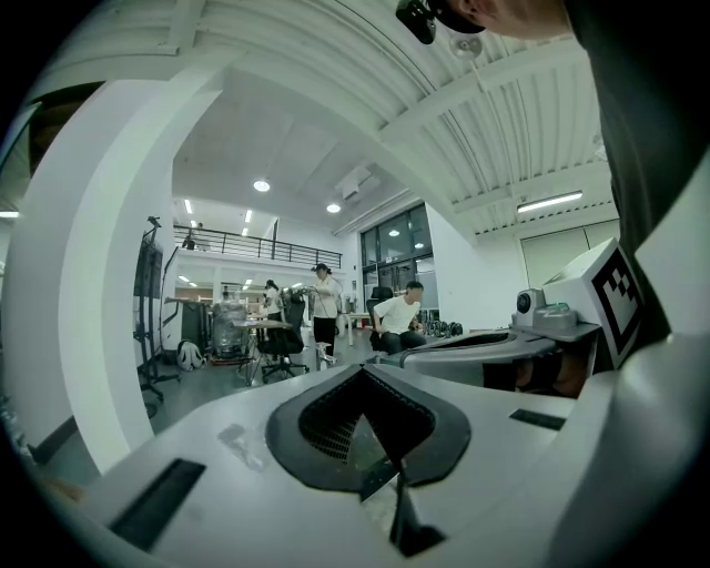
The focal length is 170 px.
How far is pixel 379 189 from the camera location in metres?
6.179

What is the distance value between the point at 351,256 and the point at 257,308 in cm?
468.8

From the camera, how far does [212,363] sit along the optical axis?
2043 millimetres

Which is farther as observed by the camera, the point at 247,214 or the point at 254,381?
the point at 247,214

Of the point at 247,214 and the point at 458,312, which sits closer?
the point at 458,312

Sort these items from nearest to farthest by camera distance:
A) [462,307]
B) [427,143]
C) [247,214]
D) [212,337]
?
[427,143]
[212,337]
[462,307]
[247,214]

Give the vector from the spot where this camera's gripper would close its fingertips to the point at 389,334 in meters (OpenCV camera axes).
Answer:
(0.370, 0.544, 1.758)

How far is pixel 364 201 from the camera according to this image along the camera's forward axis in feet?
22.309

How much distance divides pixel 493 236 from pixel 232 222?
9.631 m

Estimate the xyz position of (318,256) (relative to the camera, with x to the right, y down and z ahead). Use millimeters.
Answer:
(-1782, -1219, 7627)

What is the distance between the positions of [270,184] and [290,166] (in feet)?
3.960

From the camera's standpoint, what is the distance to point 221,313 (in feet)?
7.292

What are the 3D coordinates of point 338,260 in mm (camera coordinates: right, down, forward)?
(-910, -1135, 8227)

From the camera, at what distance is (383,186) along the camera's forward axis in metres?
6.076

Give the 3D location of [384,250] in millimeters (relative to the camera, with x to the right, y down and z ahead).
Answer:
(1138, -1376, 6882)

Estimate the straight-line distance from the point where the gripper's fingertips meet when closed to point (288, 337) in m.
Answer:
2.183

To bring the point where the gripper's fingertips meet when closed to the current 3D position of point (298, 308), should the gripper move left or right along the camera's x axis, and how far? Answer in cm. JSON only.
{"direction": "left", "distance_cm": 80.7}

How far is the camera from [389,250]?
6.675m

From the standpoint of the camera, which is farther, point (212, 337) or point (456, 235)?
point (456, 235)

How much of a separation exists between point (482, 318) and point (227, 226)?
32.685ft

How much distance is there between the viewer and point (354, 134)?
1164mm

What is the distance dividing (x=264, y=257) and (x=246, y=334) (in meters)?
4.623

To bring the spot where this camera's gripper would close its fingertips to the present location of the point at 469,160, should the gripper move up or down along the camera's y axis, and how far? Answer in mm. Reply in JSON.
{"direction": "up", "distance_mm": 1576}

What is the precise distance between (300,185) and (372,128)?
548.8 centimetres

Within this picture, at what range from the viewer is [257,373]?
1969 mm

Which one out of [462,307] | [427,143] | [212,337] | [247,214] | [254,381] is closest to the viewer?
[427,143]

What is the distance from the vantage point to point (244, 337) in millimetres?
2437
